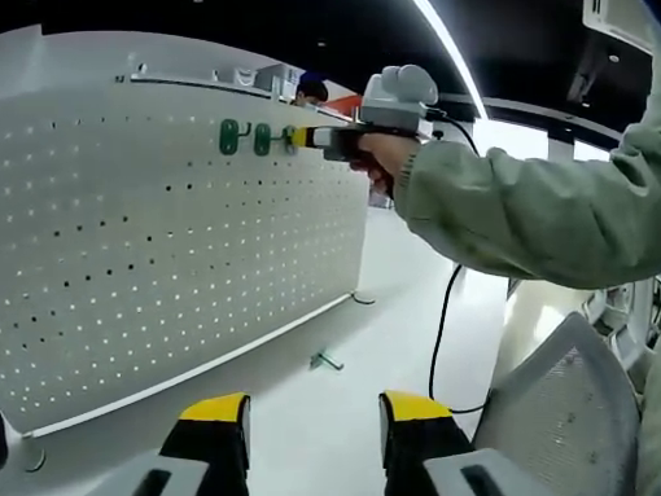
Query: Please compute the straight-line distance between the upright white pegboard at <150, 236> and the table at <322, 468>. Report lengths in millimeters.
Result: About 306 millimeters
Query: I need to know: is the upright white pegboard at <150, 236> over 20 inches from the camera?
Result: No
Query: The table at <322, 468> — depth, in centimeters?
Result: About 21.7 centimeters
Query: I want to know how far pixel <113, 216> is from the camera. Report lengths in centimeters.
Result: About 20.6 centimeters
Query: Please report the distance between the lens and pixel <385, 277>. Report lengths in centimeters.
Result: About 76.0 centimeters
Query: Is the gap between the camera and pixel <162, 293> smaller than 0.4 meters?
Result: Yes
